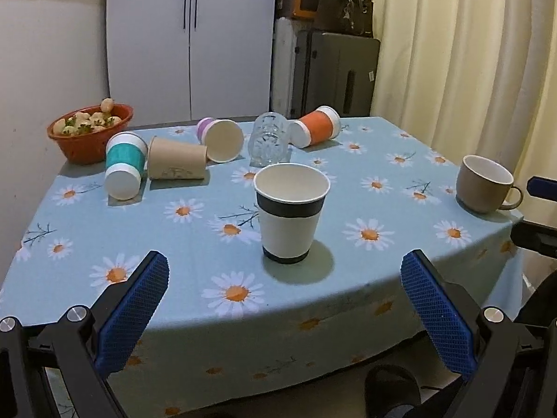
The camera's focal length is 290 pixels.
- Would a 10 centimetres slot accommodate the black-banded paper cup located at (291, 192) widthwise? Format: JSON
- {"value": true}
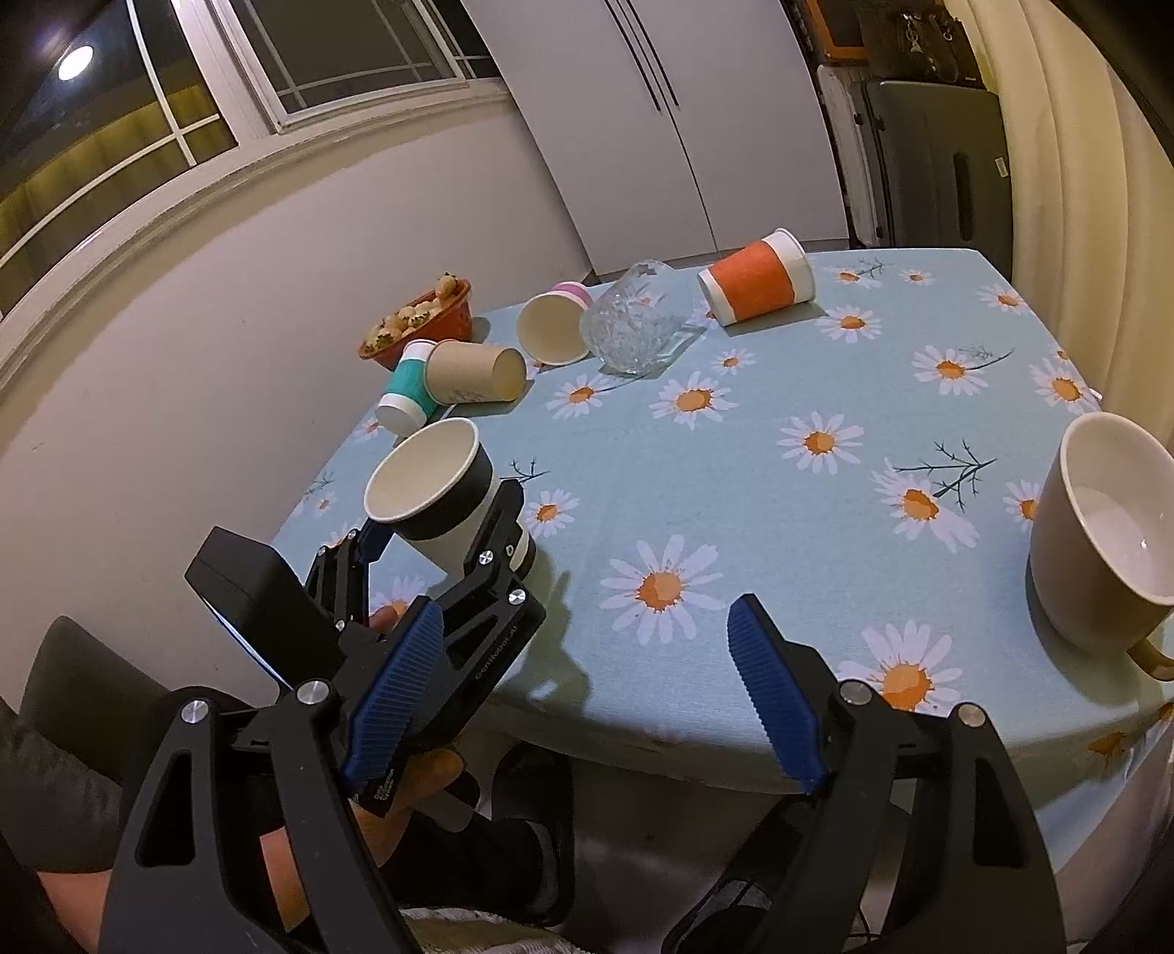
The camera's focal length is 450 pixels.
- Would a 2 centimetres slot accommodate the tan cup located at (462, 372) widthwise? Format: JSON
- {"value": false}
